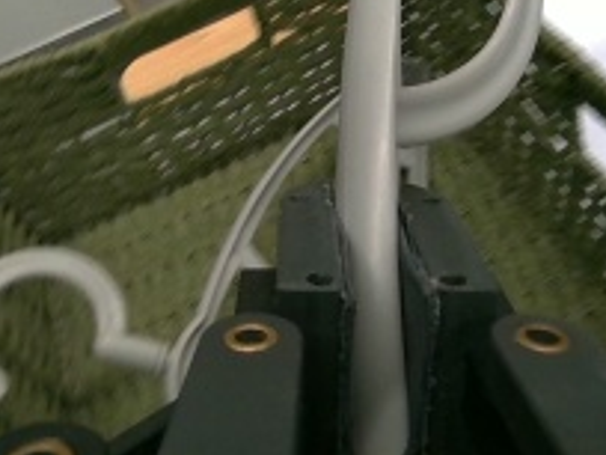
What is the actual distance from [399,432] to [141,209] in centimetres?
31.1

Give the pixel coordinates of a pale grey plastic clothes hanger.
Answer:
[378, 111]

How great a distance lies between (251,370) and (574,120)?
229mm

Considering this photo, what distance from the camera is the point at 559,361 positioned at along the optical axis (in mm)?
70

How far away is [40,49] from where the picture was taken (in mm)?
1396

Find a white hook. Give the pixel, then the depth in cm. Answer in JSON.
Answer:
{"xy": [40, 266], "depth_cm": 25.5}

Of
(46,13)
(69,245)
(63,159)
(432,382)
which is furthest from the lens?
(46,13)

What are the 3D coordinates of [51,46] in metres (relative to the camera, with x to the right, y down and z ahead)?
(-0.557, -0.403, 1.405)

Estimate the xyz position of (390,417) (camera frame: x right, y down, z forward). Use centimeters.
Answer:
(1.1, 2.5, 8.6)

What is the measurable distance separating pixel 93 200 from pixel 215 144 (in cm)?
7.6

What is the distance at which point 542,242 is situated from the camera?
31.4 cm

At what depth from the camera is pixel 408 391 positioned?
8.6 cm

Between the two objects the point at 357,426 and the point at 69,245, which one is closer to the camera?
the point at 357,426

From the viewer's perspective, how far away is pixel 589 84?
22.8 centimetres

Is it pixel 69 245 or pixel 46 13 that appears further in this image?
pixel 46 13

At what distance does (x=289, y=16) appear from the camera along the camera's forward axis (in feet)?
1.108

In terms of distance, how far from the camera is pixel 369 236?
94 mm

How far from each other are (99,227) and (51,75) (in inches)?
3.92

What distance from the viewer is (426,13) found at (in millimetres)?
326
